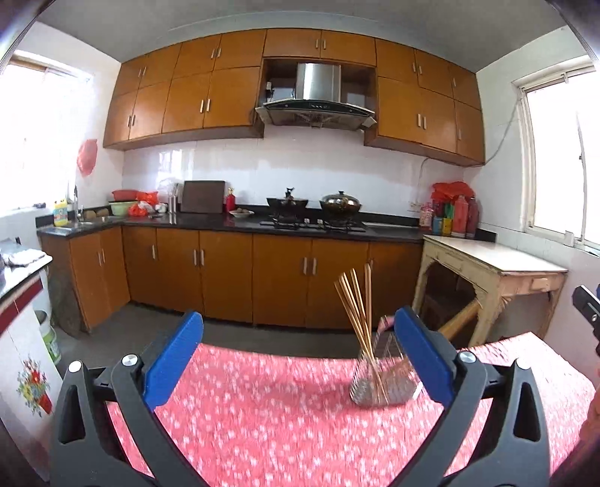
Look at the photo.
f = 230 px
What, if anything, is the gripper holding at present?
The gripper does not appear to be holding anything, as its blue-tipped fingers are open and apart.

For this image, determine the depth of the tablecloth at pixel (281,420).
0.31 m from the camera.

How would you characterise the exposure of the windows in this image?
Overexposed and nearly white.

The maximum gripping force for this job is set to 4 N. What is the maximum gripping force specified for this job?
The maximum gripping force is 4 N.

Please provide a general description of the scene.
The photo shows a kitchen with brown wooden cabinets, a dark countertop and a range hood above a stove holding two pans. In the foreground, a pink patterned surface supports a wire mesh holder containing thin wooden sticks. Bright windows are visible on both the left and right sides.

